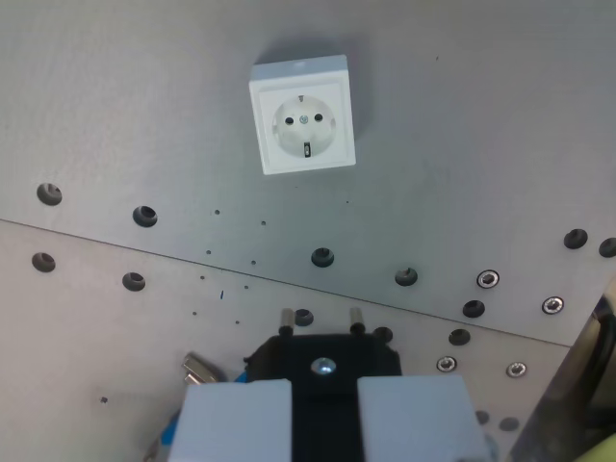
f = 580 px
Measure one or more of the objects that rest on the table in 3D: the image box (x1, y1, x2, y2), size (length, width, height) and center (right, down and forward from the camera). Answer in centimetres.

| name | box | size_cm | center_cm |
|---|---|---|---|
| white power socket | [249, 55, 355, 174] | [6.1, 6.0, 5.2] | [-0.2, -7.9, 38.2] |

